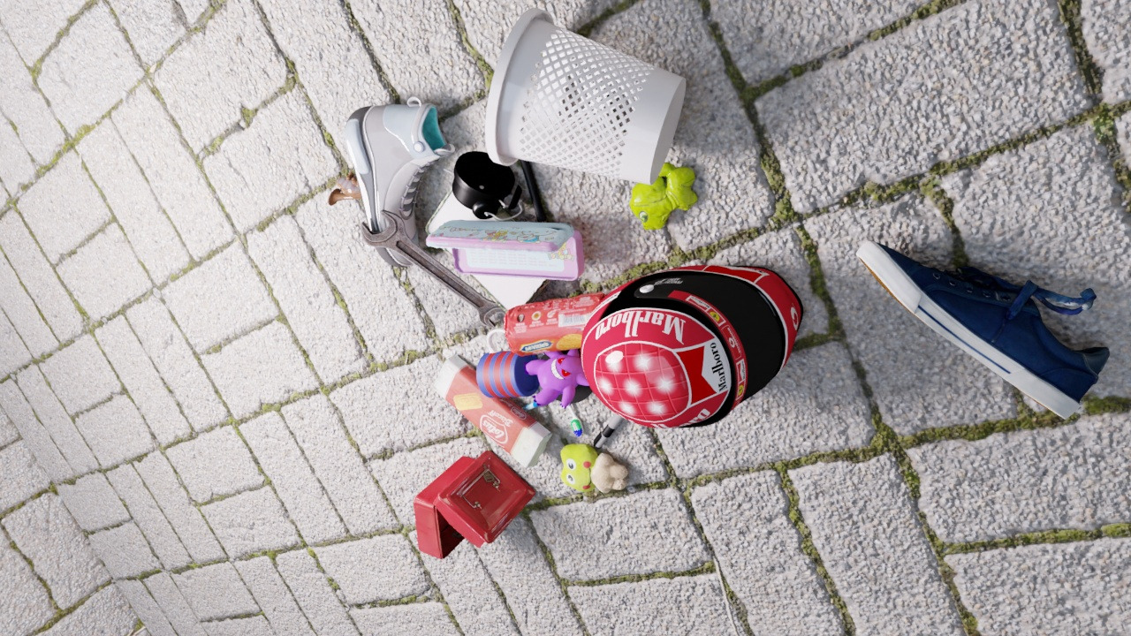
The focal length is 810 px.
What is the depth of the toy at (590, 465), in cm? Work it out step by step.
Endpoints: (560, 472), (628, 472)
Actual span ≈ 11.1 cm
Apparent span = 628 - 560 = 68 px
Distance = focal length * actual span / apparent span = 810 * 11.1 / 68 = 132.2 cm
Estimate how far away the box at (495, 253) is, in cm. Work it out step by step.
Endpoints: (426, 245), (583, 252)
Actual span ≈ 22.3 cm
Apparent span = sqrt((583 - 426)^2 + (252 - 245)^2) = 157 px
Distance = focal length * actual span / apparent span = 810 * 22.3 / 157 = 115.1 cm
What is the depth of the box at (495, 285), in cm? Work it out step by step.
Endpoints: (435, 210), (529, 299)
Actual span ≈ 19.9 cm
Apparent span = sqrt((529 - 435)^2 + (299 - 210)^2) = 129 px
Distance = focal length * actual span / apparent span = 810 * 19.9 / 129 = 125.0 cm
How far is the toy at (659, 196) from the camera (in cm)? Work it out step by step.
Endpoints: (633, 214), (693, 170)
Actual span ≈ 9.9 cm
Apparent span = sqrt((693 - 633)^2 + (214 - 170)^2) = 74 px
Distance = focal length * actual span / apparent span = 810 * 9.9 / 74 = 108.4 cm
